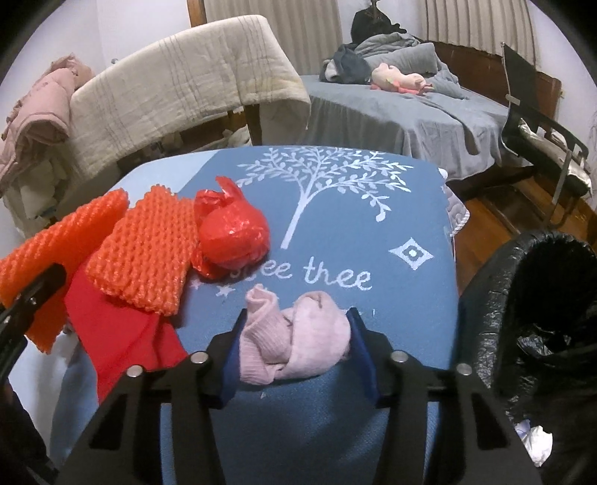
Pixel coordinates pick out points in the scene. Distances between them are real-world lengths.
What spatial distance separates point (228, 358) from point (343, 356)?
0.055 m

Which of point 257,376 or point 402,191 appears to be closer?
point 257,376

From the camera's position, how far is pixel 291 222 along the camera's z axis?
190mm

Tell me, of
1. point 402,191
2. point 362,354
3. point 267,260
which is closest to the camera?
point 362,354

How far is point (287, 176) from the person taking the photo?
0.243 meters

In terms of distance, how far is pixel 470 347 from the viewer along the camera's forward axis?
91mm

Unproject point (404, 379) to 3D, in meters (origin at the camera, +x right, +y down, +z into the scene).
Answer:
(0.035, 0.041, 0.062)

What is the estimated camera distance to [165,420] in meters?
0.089

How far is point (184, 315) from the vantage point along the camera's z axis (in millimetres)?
142

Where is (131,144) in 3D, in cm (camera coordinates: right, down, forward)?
(-43.8, -28.7, 42.9)

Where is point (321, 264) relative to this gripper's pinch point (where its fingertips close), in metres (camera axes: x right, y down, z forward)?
(0.014, -0.030, 0.028)

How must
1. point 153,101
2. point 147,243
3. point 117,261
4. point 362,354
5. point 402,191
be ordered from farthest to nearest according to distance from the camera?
point 153,101
point 402,191
point 147,243
point 117,261
point 362,354

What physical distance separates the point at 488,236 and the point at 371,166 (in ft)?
3.099

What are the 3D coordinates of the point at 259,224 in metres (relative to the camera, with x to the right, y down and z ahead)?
(-0.026, -0.020, 0.149)

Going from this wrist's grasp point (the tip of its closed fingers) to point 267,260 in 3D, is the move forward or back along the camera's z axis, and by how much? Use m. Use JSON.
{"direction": "forward", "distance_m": 0.036}

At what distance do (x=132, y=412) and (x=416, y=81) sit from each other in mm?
1216

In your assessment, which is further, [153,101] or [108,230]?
[153,101]

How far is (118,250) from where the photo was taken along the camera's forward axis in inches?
4.34

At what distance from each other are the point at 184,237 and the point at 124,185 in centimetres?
33.6

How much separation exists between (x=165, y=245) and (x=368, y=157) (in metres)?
0.237

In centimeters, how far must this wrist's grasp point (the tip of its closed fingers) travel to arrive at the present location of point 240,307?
4.0

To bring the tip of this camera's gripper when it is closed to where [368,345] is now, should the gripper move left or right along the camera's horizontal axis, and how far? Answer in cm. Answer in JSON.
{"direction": "right", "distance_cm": 2.7}

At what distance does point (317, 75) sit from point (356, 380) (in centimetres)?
217.4

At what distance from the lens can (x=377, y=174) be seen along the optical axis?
0.227 meters

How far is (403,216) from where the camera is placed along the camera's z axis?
0.588 feet

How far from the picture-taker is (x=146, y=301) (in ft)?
0.360
